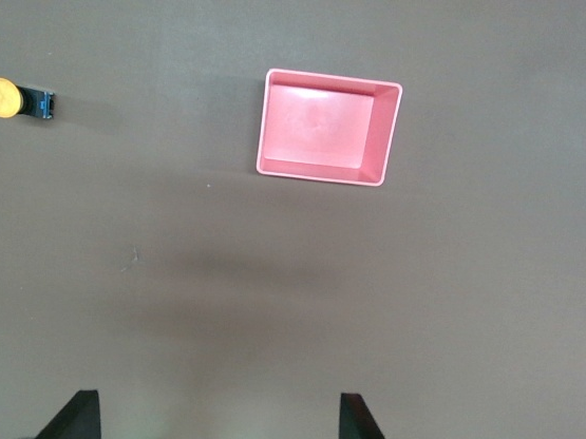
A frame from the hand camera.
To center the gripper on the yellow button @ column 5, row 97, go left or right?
Left
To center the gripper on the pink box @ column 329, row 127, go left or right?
Right
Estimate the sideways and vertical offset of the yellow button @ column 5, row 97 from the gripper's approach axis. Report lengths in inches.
Left 9.4 in; up 7.5 in
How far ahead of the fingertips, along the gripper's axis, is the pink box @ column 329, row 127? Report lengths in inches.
About 14.3 in
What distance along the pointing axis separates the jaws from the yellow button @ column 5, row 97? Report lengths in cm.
About 27.9 cm
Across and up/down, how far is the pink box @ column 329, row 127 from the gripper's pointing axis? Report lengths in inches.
Right 4.4 in; up 7.0 in
